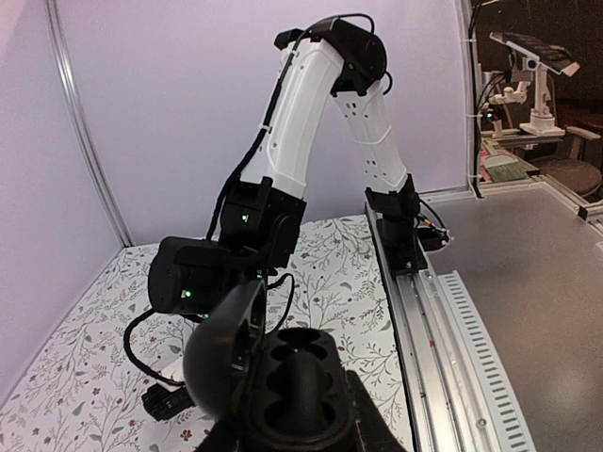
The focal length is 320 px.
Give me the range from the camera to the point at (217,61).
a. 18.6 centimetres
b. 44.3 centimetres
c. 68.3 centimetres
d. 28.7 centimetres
c
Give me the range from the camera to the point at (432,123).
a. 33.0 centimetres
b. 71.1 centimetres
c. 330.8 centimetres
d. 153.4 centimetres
b
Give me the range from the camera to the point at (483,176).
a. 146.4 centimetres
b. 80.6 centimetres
b
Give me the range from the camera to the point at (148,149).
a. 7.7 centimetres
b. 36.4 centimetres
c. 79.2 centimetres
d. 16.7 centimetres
c
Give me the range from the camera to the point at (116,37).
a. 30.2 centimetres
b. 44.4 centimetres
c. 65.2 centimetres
c
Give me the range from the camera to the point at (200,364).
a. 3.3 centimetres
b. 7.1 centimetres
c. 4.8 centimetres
b
